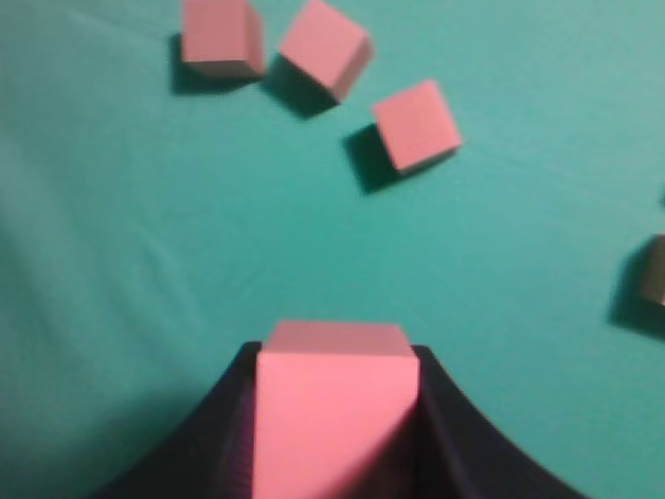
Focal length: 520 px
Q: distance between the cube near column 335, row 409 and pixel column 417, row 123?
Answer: It comes to 15.6 centimeters.
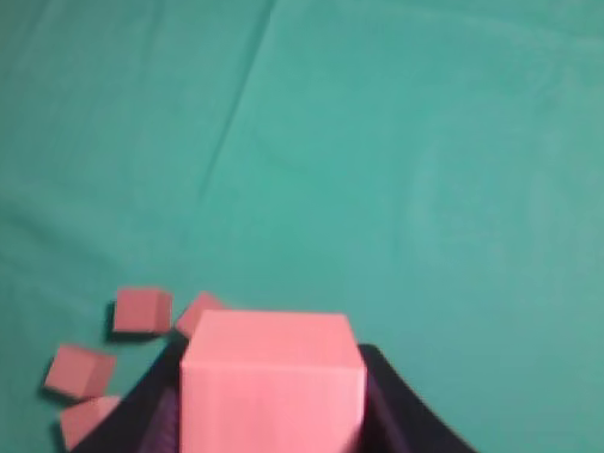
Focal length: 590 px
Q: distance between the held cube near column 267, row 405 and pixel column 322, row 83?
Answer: It comes to 40.1 centimeters.
